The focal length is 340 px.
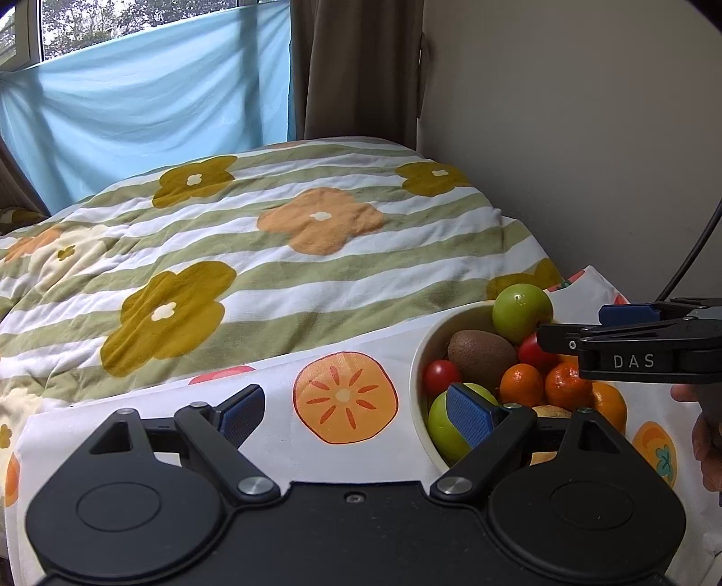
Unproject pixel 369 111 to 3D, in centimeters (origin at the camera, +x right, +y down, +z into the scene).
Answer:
(5.9, -84.4, 122.6)

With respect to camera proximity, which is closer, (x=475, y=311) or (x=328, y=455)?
(x=328, y=455)

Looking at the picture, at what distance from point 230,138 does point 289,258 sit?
0.94 metres

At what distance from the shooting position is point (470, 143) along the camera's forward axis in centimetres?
103.7

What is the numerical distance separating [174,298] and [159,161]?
3.129 feet

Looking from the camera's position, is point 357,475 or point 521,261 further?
point 521,261

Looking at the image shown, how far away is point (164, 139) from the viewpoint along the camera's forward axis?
1080 mm

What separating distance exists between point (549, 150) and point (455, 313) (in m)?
0.81

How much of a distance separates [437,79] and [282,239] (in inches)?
37.23

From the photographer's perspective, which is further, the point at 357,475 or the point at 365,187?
the point at 365,187

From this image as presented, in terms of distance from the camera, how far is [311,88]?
3.502ft

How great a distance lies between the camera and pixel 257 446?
0.23 meters

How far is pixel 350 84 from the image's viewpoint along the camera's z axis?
1098 mm

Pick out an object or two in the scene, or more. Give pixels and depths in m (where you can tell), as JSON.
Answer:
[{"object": "cream bowl", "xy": [418, 361], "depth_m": 0.249}, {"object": "kiwi", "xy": [481, 354], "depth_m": 0.252}, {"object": "green apple", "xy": [521, 313], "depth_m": 0.249}, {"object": "black cable", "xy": [695, 253]}]

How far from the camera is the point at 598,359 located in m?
0.13

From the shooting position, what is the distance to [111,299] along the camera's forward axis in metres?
0.58

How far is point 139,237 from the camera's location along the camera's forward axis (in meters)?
0.72

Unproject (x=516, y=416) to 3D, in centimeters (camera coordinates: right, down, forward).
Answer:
(4.9, 3.1, 9.0)
